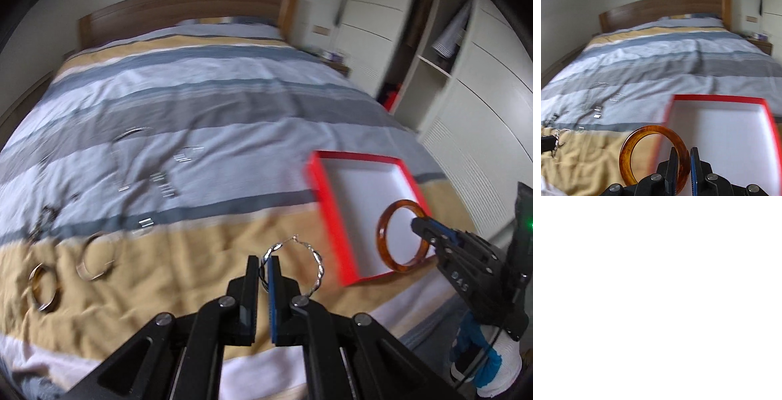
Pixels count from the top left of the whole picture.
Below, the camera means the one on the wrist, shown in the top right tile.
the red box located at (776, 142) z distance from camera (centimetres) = 15.8
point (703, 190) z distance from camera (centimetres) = 6.1
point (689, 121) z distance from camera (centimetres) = 27.1
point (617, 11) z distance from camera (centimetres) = 161.2
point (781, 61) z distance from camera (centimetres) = 102.3
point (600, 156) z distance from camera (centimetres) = 24.2
